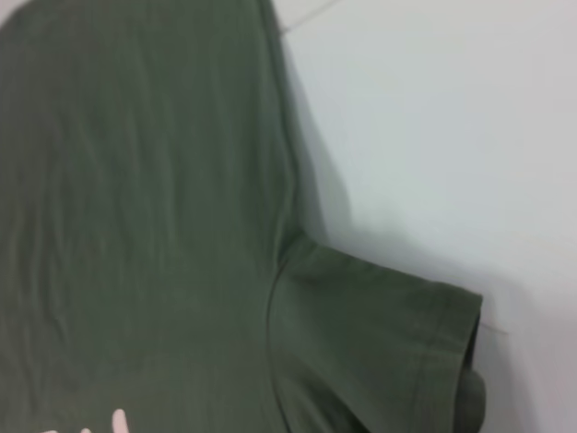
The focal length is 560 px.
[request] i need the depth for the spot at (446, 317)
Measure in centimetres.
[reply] 25.9
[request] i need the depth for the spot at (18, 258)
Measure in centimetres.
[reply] 51.6
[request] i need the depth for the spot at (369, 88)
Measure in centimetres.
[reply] 33.3
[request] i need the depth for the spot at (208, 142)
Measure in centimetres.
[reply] 40.4
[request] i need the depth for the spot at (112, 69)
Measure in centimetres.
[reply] 50.9
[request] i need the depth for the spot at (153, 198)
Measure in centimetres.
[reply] 42.3
